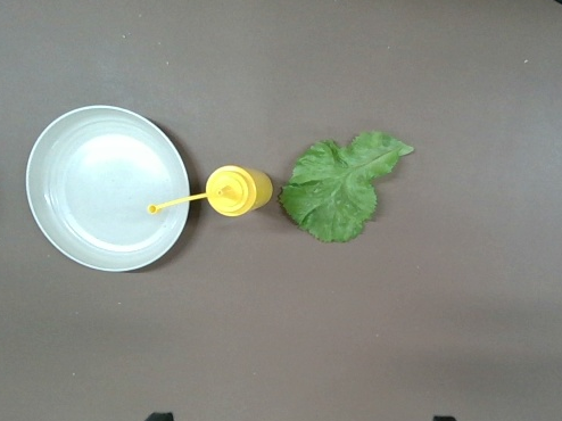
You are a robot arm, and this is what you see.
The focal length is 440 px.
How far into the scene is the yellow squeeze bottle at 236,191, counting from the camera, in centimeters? 40.7 cm
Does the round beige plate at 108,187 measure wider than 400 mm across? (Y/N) N
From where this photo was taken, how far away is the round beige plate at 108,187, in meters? 0.549 m
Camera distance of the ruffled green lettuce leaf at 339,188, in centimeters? 53.8 cm
